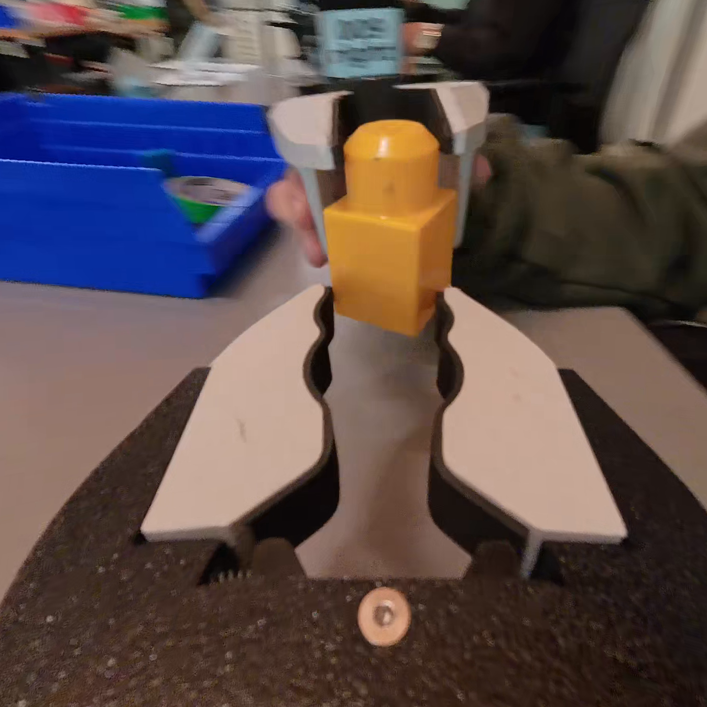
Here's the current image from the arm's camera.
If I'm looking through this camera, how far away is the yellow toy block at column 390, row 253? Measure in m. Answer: ~0.115 m.
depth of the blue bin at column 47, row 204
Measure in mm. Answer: ~294 mm.
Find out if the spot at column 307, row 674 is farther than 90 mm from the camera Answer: No.
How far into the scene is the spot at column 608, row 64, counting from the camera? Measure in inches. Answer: ~38.8 in.
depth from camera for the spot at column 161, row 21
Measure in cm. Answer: ~361.6 cm.
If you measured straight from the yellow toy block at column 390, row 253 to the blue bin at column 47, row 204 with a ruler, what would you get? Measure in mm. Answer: ~287 mm.
